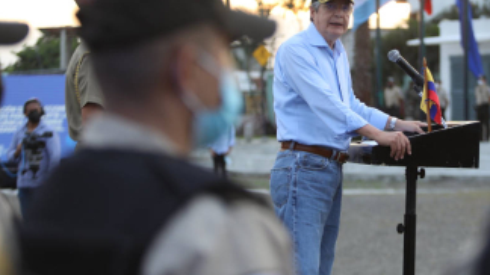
### If you measured straight from the light blue face mask at [218, 115] to the dark baseball cap at [156, 2] with a ruler, what would you get? Reply in plain English.
I get 17cm.

